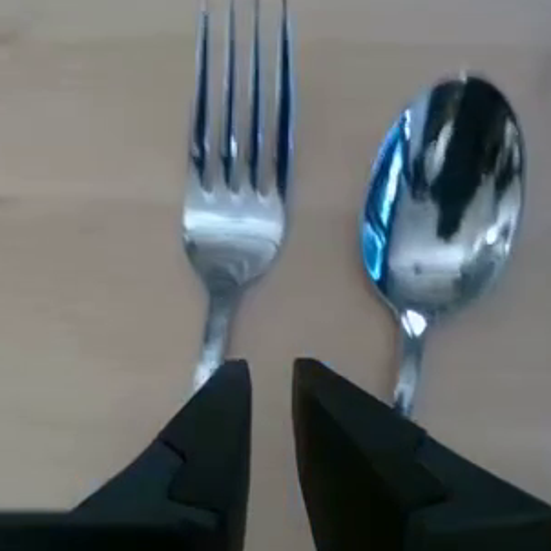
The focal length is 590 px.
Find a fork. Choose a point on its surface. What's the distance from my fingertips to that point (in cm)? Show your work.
Where the fingertips would meet: at (278, 380), depth ≈ 10.9 cm
Fork: at (234, 197), depth ≈ 15.5 cm
Ahead = object depth − fingertip depth = 15.5 − 10.9 = 4.6 cm
Right of the fingertips ≈ -0.7 cm
Down from the fingertips ≈ -4.0 cm
Total distance = √(ahead² + right² + down²) = √(4.6² + (-0.7)² + (-4.0)²) = 6.1 cm
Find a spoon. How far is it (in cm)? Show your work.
Pixel: (446, 196)
Edge pixels: (359, 228), (505, 260)
Size in pixels = √((505 − 359)² + (260 − 228)²) = 149 px
True size ≈ 3.4 cm
Depth = focal length × true size ÷ size in pixels = 590 × 3.4 ÷ 149 = 13.5 cm
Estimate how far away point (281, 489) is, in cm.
13.9
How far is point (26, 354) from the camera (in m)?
0.155
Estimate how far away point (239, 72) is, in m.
0.166
